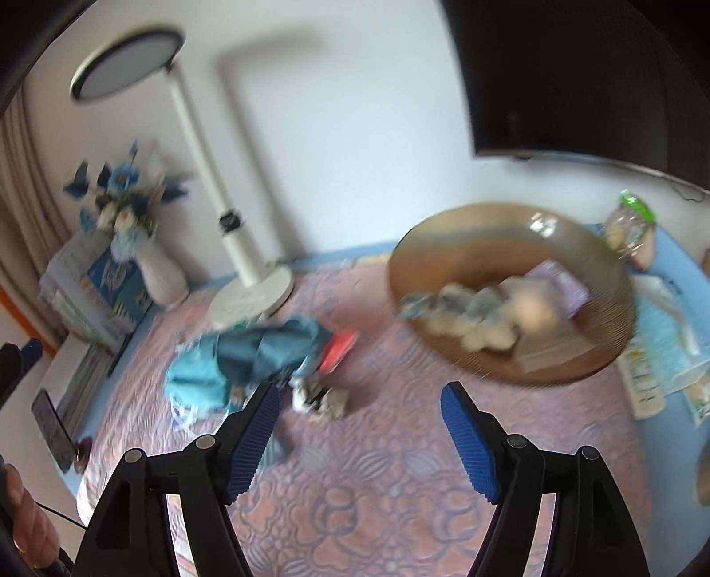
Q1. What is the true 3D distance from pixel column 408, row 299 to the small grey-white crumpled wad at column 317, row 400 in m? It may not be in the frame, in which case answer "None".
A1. 0.124 m

